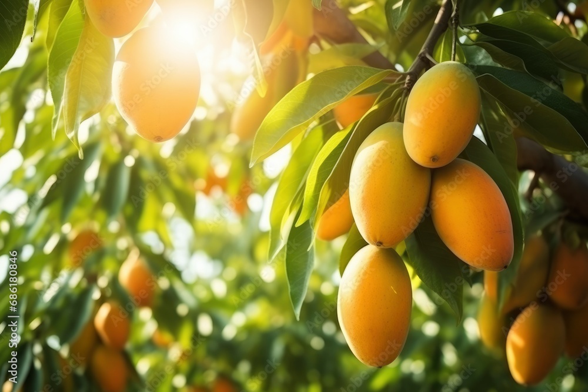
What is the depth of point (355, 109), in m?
1.425
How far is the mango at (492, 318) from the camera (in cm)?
167.1
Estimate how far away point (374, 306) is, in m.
1.243
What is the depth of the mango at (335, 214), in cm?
135.6
